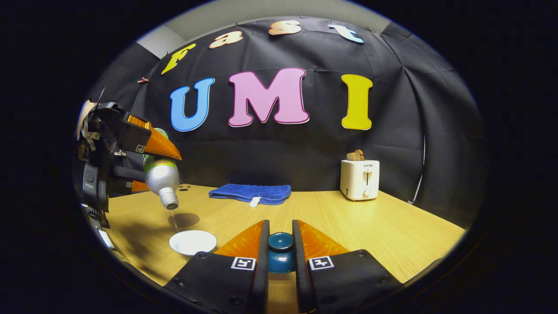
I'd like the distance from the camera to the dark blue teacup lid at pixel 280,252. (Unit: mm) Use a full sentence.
The camera is separated from the dark blue teacup lid at pixel 280,252 by 93 mm.
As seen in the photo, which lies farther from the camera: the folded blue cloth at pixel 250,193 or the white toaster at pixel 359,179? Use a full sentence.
Comparing the white toaster at pixel 359,179 and the folded blue cloth at pixel 250,193, the more distant object is the folded blue cloth.
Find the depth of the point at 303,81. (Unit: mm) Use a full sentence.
The depth at the point at 303,81 is 536 mm.
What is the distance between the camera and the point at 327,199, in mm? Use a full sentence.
The distance from the camera to the point at 327,199 is 527 mm.
